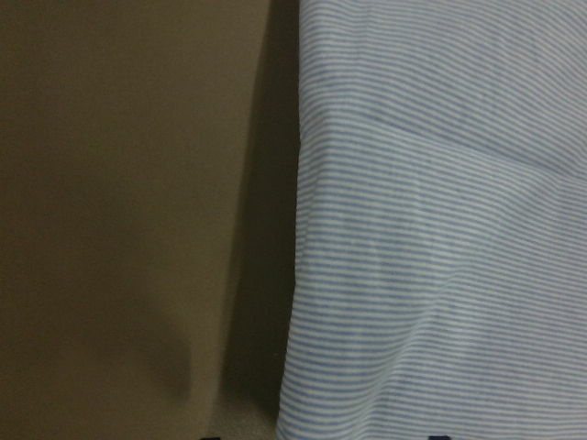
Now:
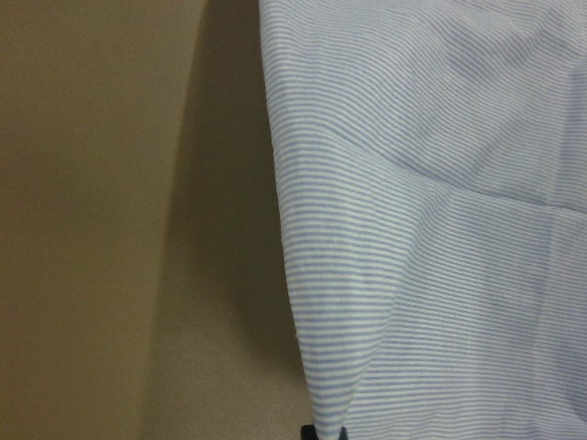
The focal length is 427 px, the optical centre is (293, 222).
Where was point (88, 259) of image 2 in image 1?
[105, 271]
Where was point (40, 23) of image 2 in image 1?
out of view
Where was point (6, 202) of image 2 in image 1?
[12, 203]
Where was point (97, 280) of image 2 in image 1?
[116, 295]
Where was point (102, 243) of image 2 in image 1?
[121, 252]
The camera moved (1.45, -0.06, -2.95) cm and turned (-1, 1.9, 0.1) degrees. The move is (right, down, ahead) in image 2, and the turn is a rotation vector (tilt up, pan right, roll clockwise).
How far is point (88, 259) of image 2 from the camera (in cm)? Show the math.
Same point in image 1: (105, 271)
Lens distortion: small
Without the rotation = (105, 271) rotated by (1, -1.9, -0.1) degrees = (88, 265)
Disparity in y = 265 - 259 = 6 px, too small to triangulate
Depth ≈ 18.8 cm
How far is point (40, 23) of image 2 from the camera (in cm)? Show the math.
Same point in image 1: out of view, so can't triangulate
Depth ≈ 18.2 cm
